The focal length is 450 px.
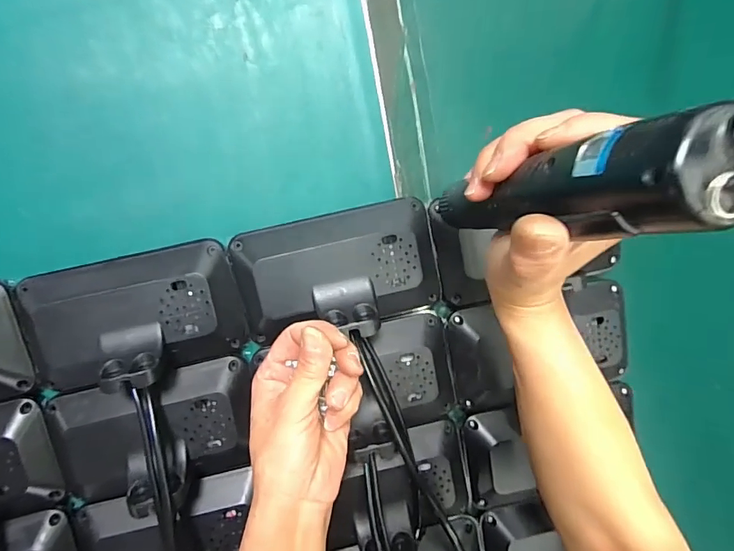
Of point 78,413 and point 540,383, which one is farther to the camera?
point 78,413

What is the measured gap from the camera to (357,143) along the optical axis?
36.7 centimetres

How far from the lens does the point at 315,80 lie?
1.165 ft

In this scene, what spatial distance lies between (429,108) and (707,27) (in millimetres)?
260

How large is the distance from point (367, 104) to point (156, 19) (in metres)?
0.171

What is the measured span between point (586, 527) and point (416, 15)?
1.271 feet

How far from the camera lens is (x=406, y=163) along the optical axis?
1.228 feet

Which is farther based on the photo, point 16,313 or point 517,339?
point 16,313

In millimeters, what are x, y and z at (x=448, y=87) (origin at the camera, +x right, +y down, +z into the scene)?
(66, -153, 374)

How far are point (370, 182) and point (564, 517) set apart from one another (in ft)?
0.904

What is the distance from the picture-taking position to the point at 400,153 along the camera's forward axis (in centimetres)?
37.3

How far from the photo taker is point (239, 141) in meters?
0.355

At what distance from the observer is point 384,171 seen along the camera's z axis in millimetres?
373

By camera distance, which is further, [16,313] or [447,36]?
[447,36]

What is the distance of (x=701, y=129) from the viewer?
0.441 feet

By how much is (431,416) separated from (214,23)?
0.359 meters

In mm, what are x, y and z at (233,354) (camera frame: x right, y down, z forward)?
(-108, 63, 356)

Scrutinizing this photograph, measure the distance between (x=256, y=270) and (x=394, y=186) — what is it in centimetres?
13.2

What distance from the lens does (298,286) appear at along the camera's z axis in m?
0.341

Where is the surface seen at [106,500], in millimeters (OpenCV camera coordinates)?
(-219, 189, 364)

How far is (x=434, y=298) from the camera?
1.229 ft
